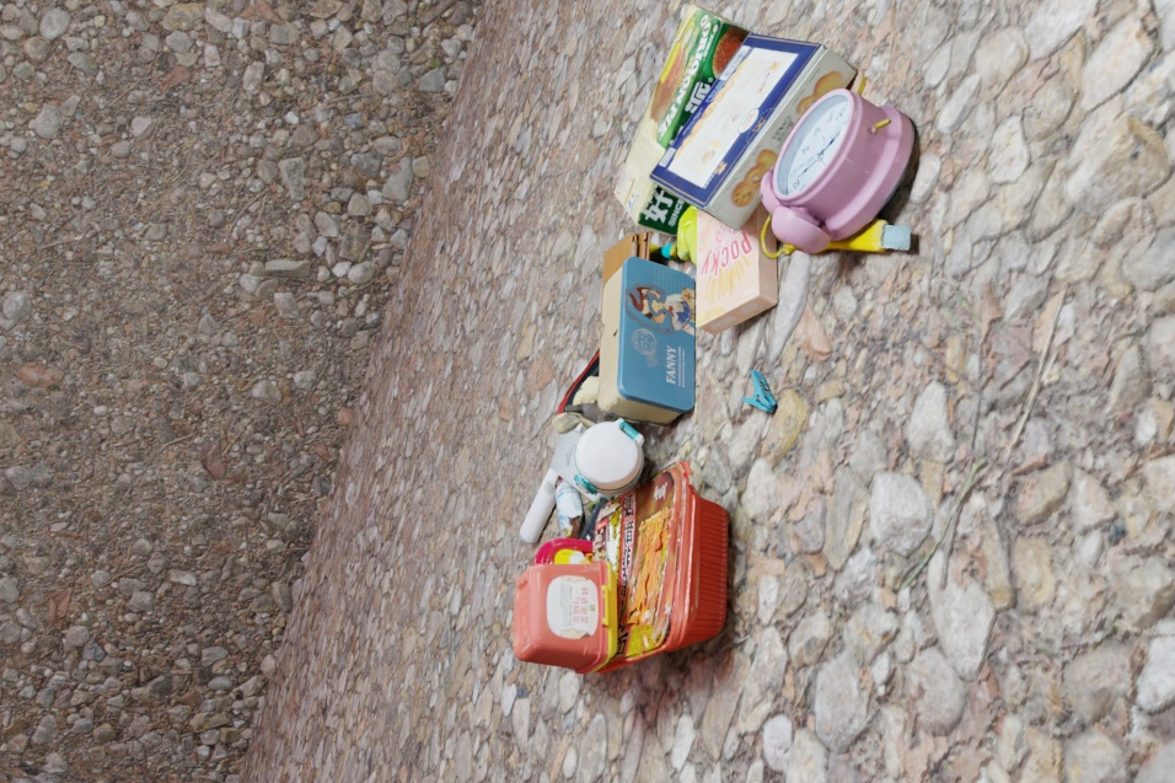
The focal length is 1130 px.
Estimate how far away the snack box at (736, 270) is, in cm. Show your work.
Endpoints: (711, 216), (711, 333)
Real size ≈ 11.2 cm
Size in the image = 333 - 216 = 117 px
Depth = focal length · real size / size in the image = 1130 · 11.2 / 117 = 108.2 cm
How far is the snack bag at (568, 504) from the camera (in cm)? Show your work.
Endpoints: (563, 479), (563, 536)
Real size ≈ 6.9 cm
Size in the image = 536 - 479 = 57 px
Depth = focal length · real size / size in the image = 1130 · 6.9 / 57 = 136.8 cm
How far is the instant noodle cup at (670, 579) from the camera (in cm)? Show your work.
Endpoints: (665, 470), (674, 651)
Real size ≈ 16.2 cm
Size in the image = √((674 - 665)² + (651 - 470)²) = 181 px
Depth = focal length · real size / size in the image = 1130 · 16.2 / 181 = 101.1 cm
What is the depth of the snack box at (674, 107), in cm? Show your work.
Endpoints: (718, 16), (639, 225)
Real size ≈ 25.1 cm
Size in the image = √((718 - 639)² + (225 - 16)²) = 223 px
Depth = focal length · real size / size in the image = 1130 · 25.1 / 223 = 127.2 cm
